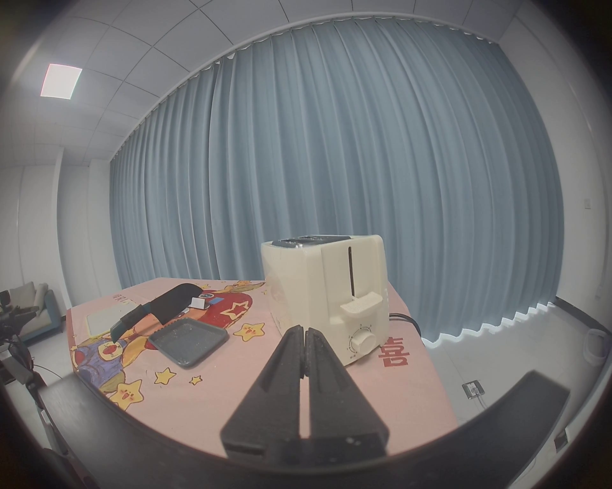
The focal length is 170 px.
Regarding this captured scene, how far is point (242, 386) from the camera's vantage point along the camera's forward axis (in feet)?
0.521

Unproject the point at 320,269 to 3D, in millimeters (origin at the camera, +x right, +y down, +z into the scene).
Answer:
(14, 24, 158)

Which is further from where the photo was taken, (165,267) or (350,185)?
(165,267)

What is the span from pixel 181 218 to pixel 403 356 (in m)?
1.777

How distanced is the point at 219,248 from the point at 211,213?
27.8 centimetres

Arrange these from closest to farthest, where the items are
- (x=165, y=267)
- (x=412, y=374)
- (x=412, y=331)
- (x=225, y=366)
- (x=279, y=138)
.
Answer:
(x=412, y=374) < (x=225, y=366) < (x=412, y=331) < (x=279, y=138) < (x=165, y=267)

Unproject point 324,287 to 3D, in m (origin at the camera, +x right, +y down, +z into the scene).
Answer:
(0.018, 0.043, 0.160)

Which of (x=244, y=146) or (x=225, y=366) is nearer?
(x=225, y=366)

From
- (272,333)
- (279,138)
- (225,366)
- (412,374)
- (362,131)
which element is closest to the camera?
(412,374)

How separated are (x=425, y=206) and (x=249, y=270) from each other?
127.5 cm

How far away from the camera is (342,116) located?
88.3 cm

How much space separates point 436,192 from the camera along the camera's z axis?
2.699 feet

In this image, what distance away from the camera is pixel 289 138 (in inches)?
39.04

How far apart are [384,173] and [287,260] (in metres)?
0.967

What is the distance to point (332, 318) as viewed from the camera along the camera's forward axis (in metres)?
0.164

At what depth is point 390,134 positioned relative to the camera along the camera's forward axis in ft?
2.774

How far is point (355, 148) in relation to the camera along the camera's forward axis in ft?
3.010

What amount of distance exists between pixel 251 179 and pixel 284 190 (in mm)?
270

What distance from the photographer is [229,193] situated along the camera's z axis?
114.0 centimetres

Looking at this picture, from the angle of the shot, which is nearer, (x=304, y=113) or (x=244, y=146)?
(x=304, y=113)

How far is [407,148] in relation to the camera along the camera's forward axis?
819 millimetres

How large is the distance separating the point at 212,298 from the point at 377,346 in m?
0.473

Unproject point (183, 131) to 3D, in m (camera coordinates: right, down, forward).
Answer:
(-1.222, -1.137, 1.214)
